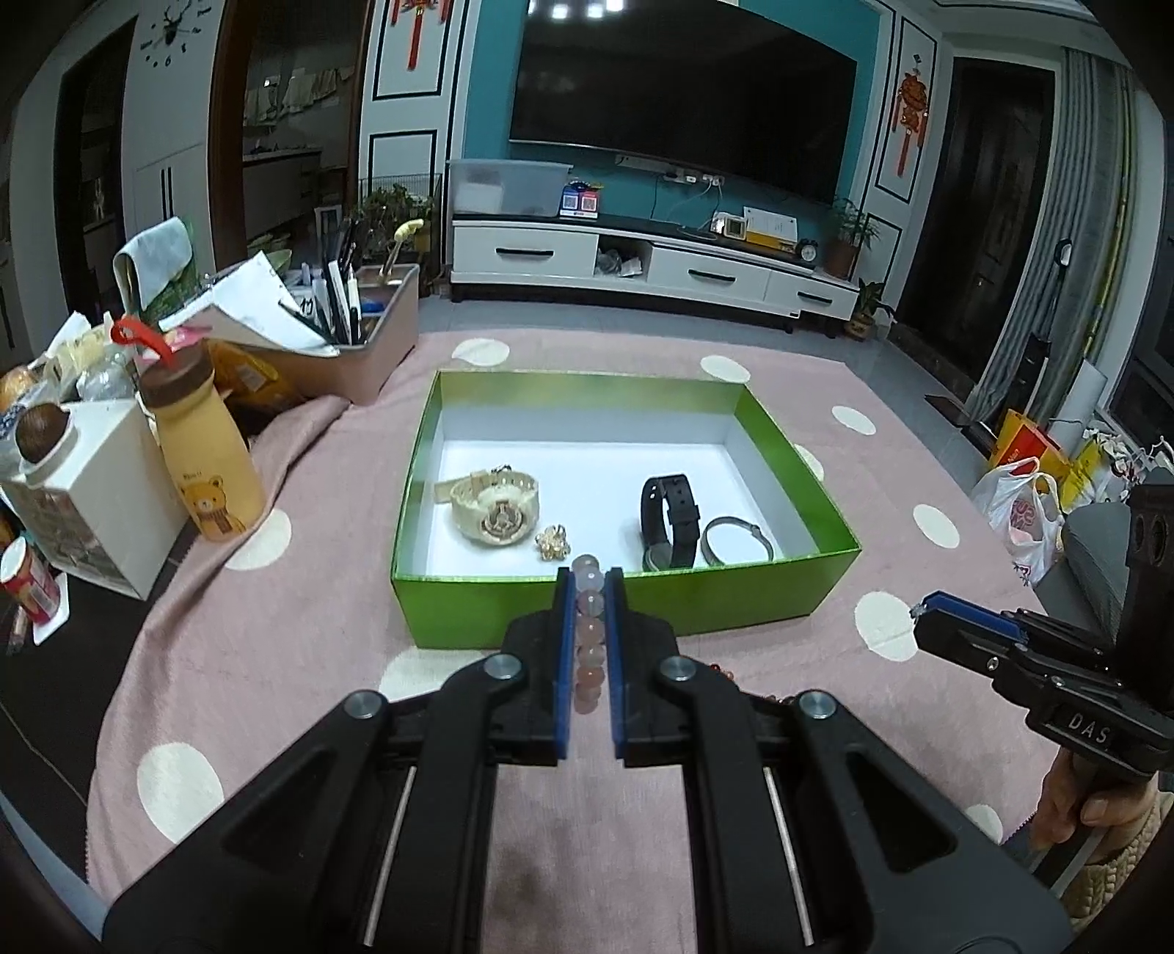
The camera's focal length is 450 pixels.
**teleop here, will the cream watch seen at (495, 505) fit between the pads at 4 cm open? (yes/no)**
no

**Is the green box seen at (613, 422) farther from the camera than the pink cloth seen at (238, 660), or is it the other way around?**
green box

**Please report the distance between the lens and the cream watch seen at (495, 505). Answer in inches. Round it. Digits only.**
11

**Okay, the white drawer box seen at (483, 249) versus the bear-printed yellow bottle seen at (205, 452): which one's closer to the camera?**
bear-printed yellow bottle

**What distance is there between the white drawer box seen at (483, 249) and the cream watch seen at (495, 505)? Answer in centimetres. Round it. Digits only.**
167

